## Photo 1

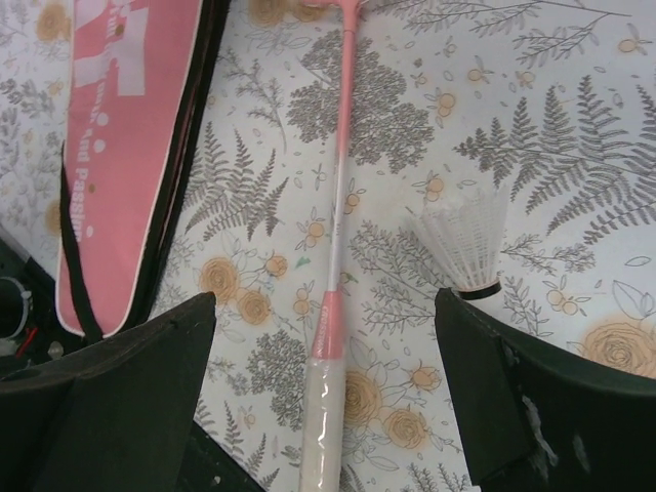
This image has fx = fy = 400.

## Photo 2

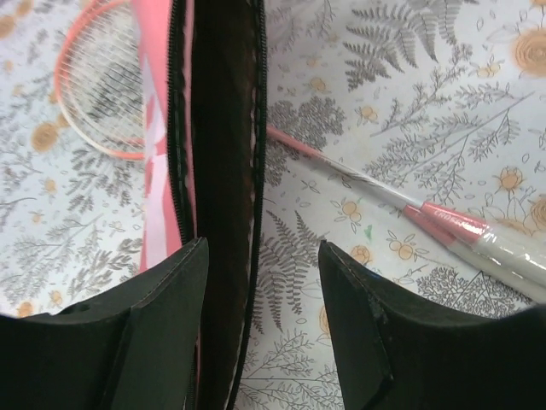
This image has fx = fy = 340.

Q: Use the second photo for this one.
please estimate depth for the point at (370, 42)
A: About 328 millimetres
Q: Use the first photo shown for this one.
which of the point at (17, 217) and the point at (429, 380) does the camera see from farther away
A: The point at (17, 217)
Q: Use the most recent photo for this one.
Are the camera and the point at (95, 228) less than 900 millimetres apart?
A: Yes
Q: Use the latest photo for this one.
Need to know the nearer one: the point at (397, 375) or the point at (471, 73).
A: The point at (397, 375)
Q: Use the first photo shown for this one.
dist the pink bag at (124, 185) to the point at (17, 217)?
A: About 192 millimetres
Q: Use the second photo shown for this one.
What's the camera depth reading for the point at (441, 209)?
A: About 251 millimetres
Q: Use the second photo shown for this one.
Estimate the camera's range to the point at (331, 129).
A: About 322 millimetres
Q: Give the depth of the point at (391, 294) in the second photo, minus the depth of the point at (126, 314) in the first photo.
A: -260 millimetres
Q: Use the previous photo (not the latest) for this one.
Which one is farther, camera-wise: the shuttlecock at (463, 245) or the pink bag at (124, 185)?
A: The pink bag
